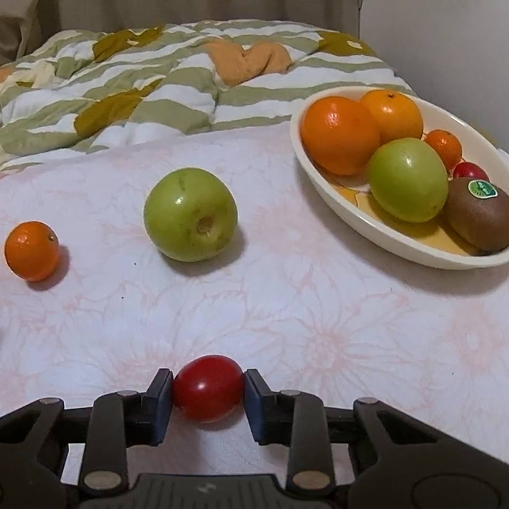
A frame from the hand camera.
the red tomato located at <207, 388> - width = 29 mm
width across the green apple located at <191, 211> = 51 mm
the bowl camera range = 166 mm
